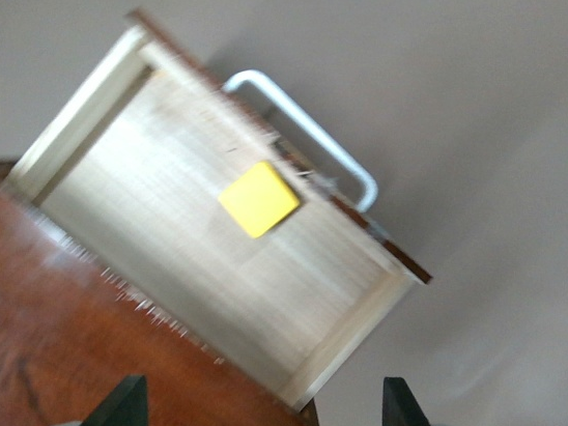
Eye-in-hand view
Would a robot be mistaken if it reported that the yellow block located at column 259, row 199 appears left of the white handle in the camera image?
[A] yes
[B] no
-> [B]
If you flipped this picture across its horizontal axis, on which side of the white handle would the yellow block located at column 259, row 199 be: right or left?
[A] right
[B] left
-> [B]
